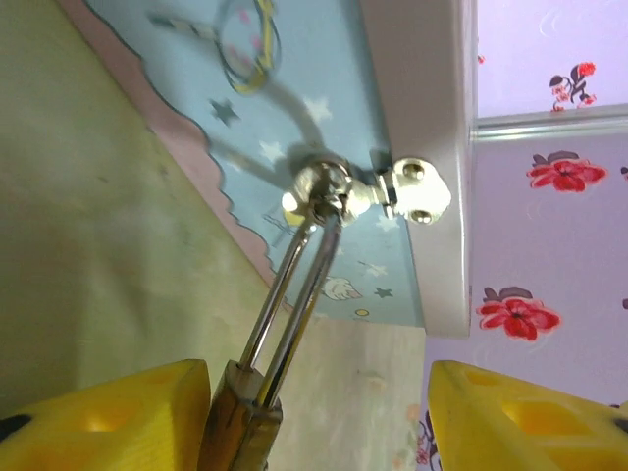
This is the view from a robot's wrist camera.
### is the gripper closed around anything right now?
no, it's open

### Next, the distance between the padlock @ <240, 431> and the cartoon tin @ <334, 58>. A rough figure will do.
Around 7 centimeters.

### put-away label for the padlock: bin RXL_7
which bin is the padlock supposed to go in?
it should go in bin RXL_7.

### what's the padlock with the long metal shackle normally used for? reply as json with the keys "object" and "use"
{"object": "padlock", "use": "locking something shut"}

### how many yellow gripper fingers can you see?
there are two yellow gripper fingers.

### Tell me the distance between the spot at pixel <548, 56> and the spot at pixel <183, 120>. A rough figure will do.
Around 71 centimeters.

### What is the Euclidean distance between the spot at pixel <255, 391> and the spot at pixel <493, 295>? A rough figure will do.
Around 65 centimeters.

